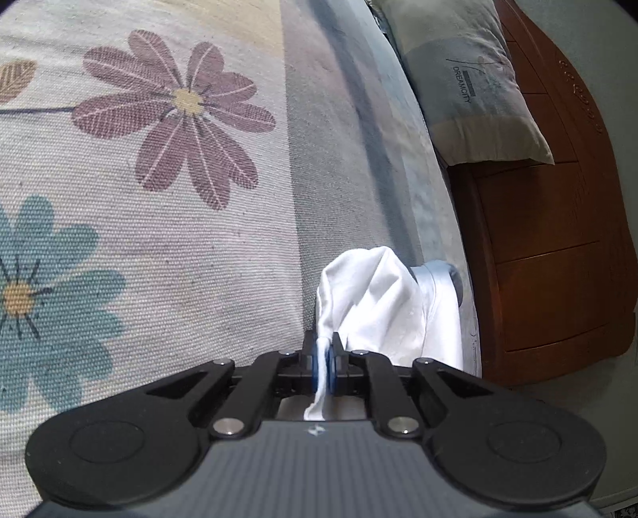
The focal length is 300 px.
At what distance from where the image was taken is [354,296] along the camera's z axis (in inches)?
6.82

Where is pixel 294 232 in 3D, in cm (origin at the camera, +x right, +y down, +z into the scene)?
(-1.1, -1.8, 15.1)

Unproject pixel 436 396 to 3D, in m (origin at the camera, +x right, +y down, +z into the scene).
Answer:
(0.033, 0.035, 0.071)

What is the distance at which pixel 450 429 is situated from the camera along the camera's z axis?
0.054m

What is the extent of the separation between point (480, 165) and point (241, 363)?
88.1 cm

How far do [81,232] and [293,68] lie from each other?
182 millimetres

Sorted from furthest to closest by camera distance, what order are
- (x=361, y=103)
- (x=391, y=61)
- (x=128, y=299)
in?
(x=391, y=61)
(x=361, y=103)
(x=128, y=299)

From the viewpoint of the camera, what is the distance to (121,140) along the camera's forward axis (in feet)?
0.267

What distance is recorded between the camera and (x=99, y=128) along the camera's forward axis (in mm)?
74

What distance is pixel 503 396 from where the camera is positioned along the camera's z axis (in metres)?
0.063

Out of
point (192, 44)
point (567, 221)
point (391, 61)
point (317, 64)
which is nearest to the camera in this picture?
point (192, 44)

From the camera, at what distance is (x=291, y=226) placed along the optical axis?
0.151 metres

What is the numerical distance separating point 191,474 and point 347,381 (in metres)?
0.067

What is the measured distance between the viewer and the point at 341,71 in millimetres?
257

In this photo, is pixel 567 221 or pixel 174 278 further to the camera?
pixel 567 221

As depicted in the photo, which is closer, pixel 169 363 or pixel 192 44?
pixel 169 363

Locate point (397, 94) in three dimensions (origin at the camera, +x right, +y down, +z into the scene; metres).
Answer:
(0.150, -0.320, 0.466)

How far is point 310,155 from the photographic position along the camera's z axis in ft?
0.581

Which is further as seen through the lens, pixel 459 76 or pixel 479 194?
pixel 479 194

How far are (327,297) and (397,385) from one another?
0.079 m

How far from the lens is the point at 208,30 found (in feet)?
0.388

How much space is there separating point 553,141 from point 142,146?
3.432ft

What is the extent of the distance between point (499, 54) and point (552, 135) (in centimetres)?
32.0
